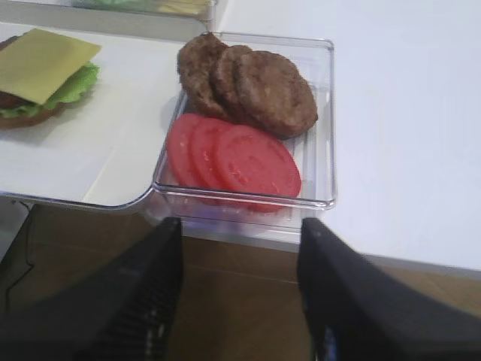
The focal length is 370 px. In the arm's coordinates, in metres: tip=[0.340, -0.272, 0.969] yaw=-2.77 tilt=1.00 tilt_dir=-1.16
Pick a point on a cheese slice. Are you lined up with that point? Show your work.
Cheese slice: at (37, 63)
Spot straight below the gripper: (251, 339)
Offset right in the picture ≈ -0.192 m
Offset up in the picture ≈ 0.225 m
Picture right, in the arm's axes = (cos(yaw), sin(yaw)) = (cos(-2.77), sin(-2.77)) = (-0.932, -0.363)
Picture up, in the arm's axes = (-sin(yaw), cos(yaw)) = (0.363, -0.932)
Move = offset right × picture right + offset up × picture up = -0.192 × (-0.932, -0.363) + 0.225 × (0.363, -0.932) = (0.261, -0.140) m
Goal = tip + move = (0.340, -0.272) + (0.261, -0.140) = (0.601, -0.412) m
Distance to move = √(0.261² + (-0.140)²) = 0.296 m
Lined up (within 0.02 m)? 0.296 ≥ 0.02, so no
